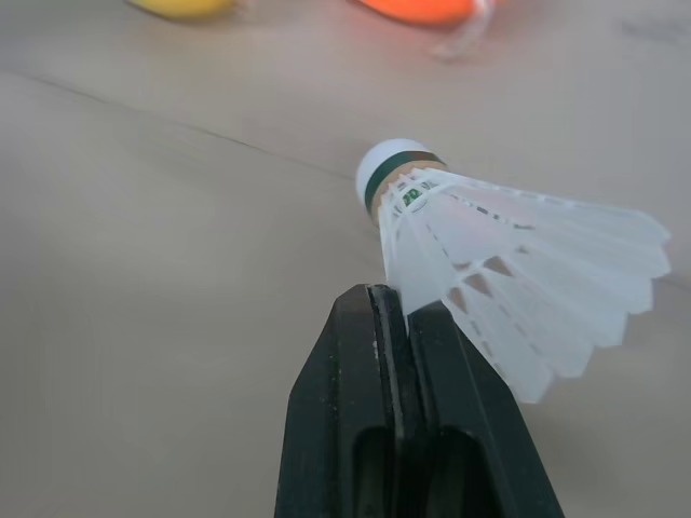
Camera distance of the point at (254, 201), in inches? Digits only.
6.0
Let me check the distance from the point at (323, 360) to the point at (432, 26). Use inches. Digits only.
7.6
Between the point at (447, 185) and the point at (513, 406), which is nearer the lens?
point at (513, 406)
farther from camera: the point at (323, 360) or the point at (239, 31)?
point at (239, 31)
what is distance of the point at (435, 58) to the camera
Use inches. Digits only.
8.0
